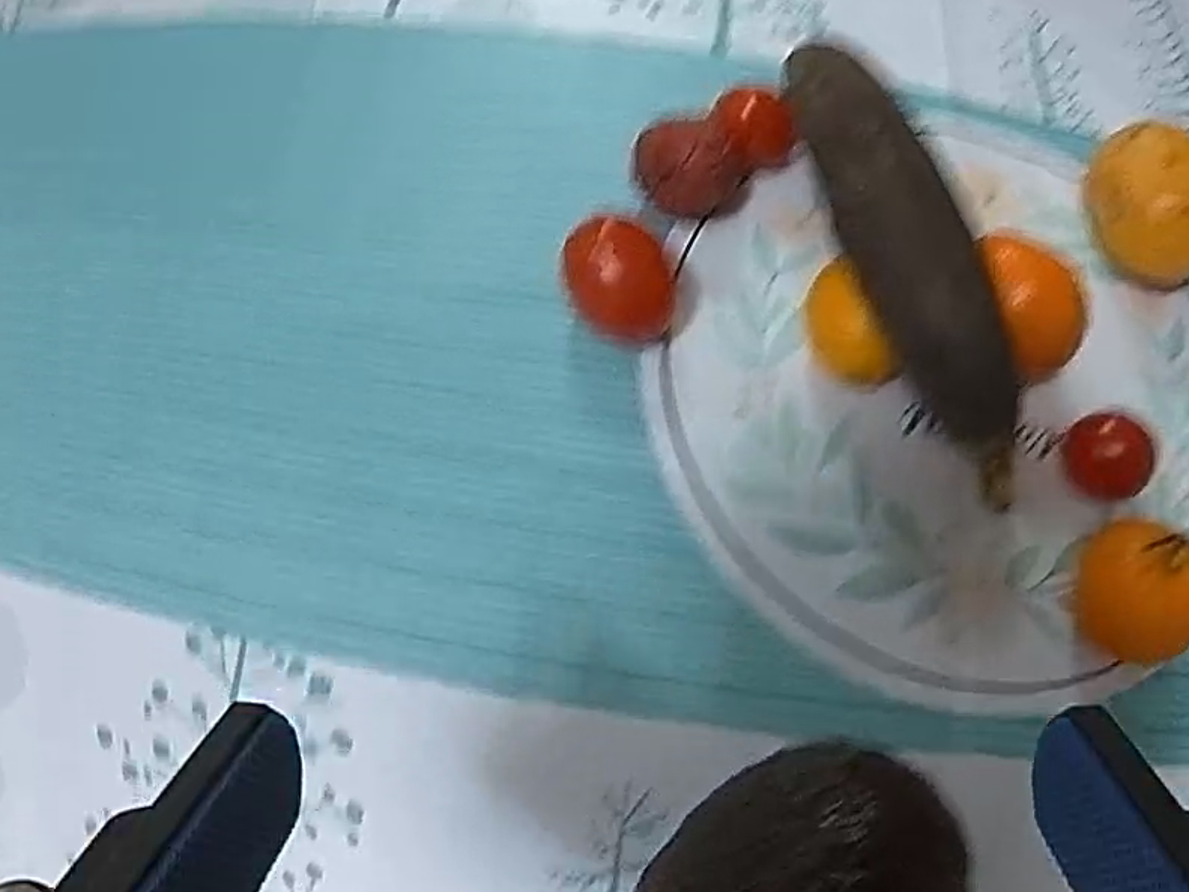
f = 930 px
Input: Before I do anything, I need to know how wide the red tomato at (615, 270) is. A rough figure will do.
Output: 29 mm wide.
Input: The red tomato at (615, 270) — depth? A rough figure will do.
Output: 235 mm from the camera.
